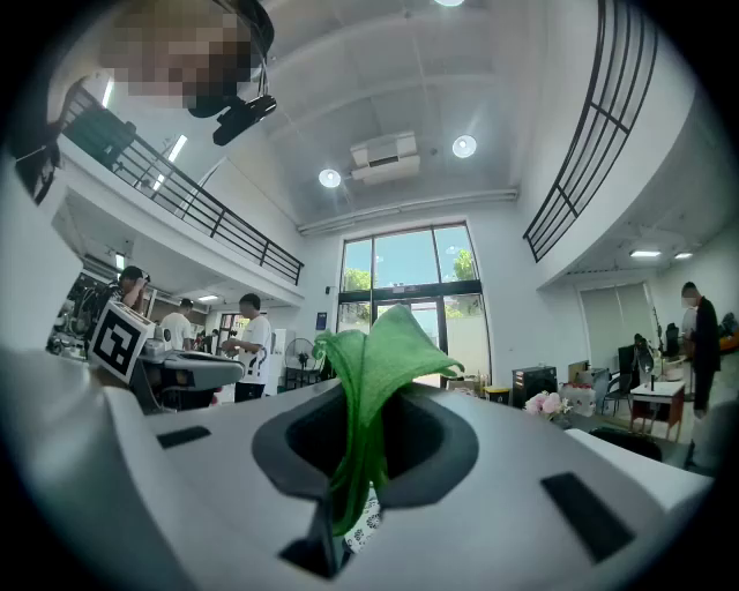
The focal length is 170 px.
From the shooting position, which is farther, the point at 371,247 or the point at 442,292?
the point at 371,247

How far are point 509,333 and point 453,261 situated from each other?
77.54 inches

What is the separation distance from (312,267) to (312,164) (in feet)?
8.706

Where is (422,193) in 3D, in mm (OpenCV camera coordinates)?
(1478, -2740, 4327)

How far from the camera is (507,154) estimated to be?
2749 mm

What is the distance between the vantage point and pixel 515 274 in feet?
9.700

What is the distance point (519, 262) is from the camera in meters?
2.984

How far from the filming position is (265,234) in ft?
12.039

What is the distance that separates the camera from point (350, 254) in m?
4.793

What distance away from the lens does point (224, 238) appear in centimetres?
267.7

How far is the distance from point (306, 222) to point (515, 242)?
5.638 metres

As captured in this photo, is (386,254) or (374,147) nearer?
(374,147)

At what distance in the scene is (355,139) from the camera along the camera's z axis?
302.7 cm

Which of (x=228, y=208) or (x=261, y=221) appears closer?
(x=228, y=208)

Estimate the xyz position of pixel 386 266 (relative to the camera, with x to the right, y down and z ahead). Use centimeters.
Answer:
(44.2, -65.7, 433.2)

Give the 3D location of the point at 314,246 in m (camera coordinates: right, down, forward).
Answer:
(-1.584, -1.339, 4.879)

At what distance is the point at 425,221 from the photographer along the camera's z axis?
13.366ft

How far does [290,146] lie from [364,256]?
128.75 inches

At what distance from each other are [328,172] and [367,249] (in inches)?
85.17

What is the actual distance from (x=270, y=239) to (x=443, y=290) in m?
4.231

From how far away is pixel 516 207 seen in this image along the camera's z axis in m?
3.231
